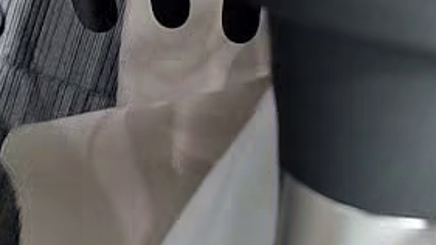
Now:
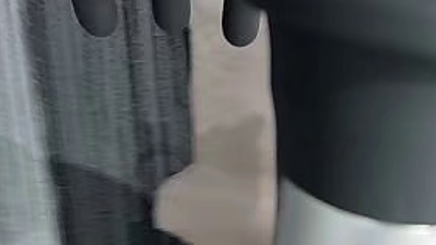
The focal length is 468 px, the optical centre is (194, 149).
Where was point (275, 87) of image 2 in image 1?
on the gripper
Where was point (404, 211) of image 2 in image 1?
on the gripper
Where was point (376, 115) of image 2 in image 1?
on the gripper
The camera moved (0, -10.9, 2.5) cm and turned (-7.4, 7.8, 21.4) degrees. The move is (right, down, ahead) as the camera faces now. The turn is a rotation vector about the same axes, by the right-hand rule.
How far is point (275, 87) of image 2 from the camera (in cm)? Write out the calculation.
In image 1: it moves with the camera, so can't triangulate
Depth by eye ≈ 6.7 cm
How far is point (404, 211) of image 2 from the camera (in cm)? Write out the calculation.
In image 1: it moves with the camera, so can't triangulate
Depth by eye ≈ 6.2 cm
